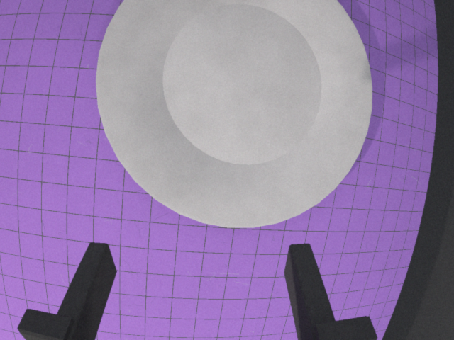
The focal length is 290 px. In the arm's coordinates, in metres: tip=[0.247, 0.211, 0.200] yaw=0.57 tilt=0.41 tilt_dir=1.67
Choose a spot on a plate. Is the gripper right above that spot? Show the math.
Plate: pixel (235, 104)
Where the gripper would land: (180, 199)
Gap right in the picture ≈ 0.050 m
Gap up in the picture ≈ 0.078 m
Picture right, in the arm's axes = (cos(yaw), sin(yaw)) = (cos(0.57), sin(0.57)) = (0.842, 0.540)
Picture up, in the arm's axes = (-sin(yaw), cos(yaw)) = (-0.540, 0.842)
Move = gap right * picture right + gap up * picture up = 0.050 * (0.842, 0.540) + 0.078 * (-0.540, 0.842) = (0.000, 0.093) m
Goal = tip + move = (0.247, 0.211) + (0.000, 0.093) = (0.247, 0.304) m
Distance to move = sqrt(0.000^2 + 0.093^2) = 0.093 m
Lined up (within 0.02 m)? 0.093 >= 0.02, so no
